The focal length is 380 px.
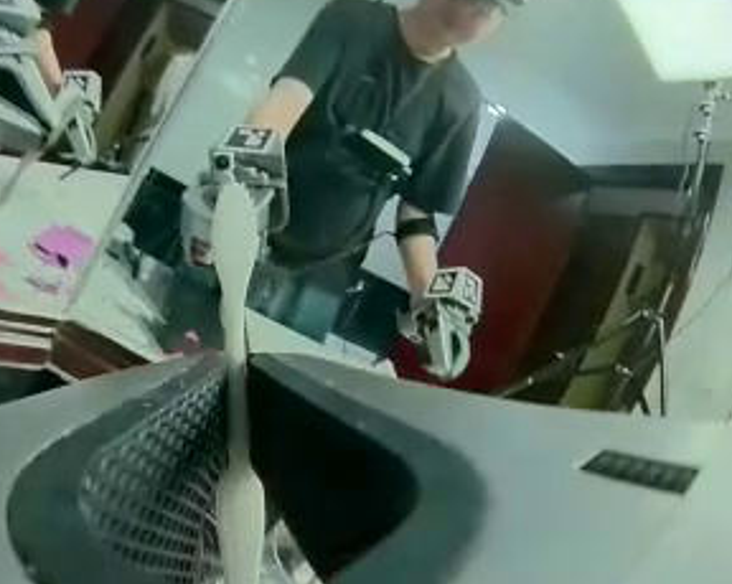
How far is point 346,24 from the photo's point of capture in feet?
2.28

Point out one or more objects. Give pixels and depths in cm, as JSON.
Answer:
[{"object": "toothbrush", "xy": [237, 280], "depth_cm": 11.6}]

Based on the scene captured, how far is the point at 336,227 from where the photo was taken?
0.87m

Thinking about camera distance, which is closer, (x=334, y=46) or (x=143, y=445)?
(x=143, y=445)

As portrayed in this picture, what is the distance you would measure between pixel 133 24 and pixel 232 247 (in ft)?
7.63

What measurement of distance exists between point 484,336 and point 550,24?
1443 mm

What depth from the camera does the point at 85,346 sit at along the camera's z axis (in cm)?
19.3

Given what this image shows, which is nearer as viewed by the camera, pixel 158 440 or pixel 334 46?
pixel 158 440

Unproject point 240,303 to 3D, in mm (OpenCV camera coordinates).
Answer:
(-37, 5, 115)

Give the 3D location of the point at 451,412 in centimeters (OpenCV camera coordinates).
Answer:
(1.8, 2.5, 8.6)

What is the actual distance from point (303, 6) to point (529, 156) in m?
1.33

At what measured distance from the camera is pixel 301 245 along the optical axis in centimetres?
86.6

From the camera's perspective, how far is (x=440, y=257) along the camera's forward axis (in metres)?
1.86

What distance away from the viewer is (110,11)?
140.0 centimetres

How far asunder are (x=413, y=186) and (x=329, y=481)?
0.87 metres

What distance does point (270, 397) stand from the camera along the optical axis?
0.335ft

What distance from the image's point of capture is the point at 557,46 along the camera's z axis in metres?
1.45

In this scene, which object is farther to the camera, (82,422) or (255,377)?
(255,377)
